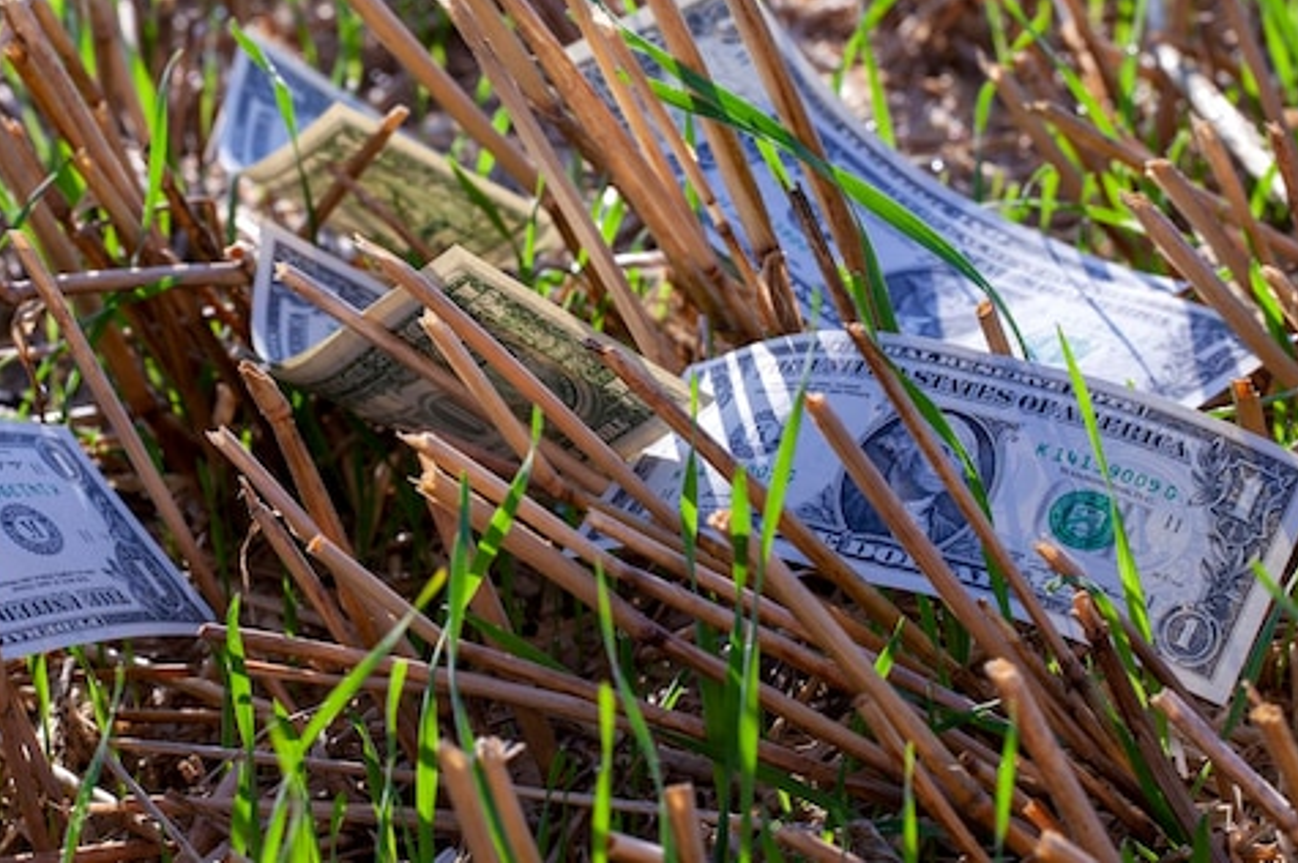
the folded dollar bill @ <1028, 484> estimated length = 14.6 cm.
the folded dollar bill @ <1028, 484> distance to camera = 81.4 cm.
